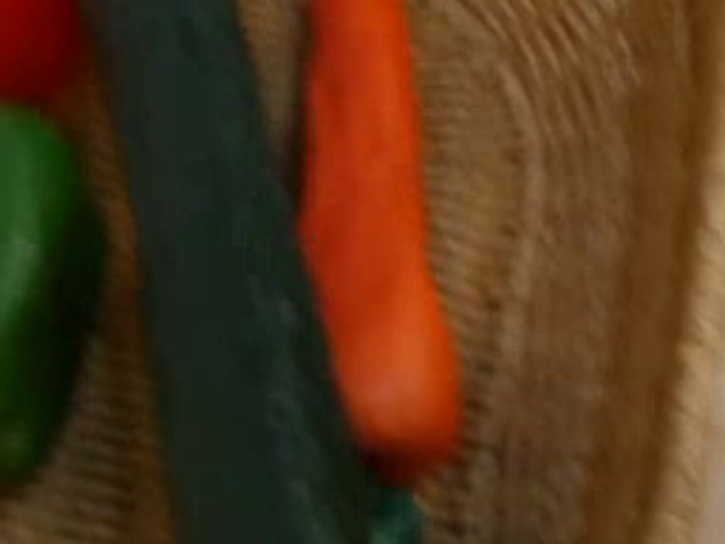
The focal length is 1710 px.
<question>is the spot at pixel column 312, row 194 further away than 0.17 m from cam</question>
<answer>yes</answer>
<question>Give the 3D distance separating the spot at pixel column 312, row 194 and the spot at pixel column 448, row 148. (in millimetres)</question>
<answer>roughly 56 mm</answer>
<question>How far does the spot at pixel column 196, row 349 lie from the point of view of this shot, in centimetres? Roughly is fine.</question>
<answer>Close to 34 cm.</answer>
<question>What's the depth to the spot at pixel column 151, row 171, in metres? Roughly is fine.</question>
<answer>I'd estimate 0.37 m.</answer>
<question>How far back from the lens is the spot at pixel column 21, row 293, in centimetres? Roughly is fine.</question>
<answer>That's 37 cm.</answer>
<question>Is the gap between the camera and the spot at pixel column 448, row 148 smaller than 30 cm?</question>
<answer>no</answer>
